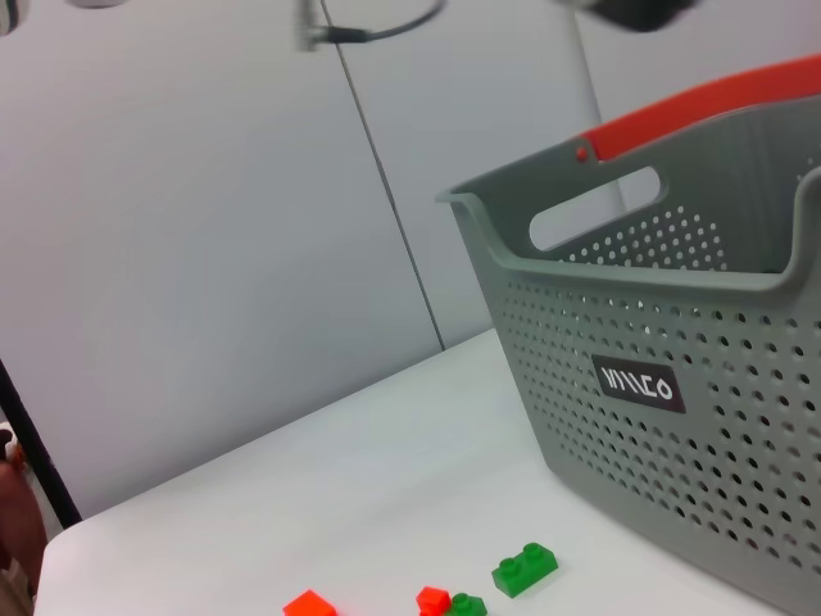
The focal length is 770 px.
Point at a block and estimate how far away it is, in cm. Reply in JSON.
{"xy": [520, 571], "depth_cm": 40.9}
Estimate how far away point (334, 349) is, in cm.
79.8
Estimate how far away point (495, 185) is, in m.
0.495
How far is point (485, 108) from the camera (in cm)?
80.5
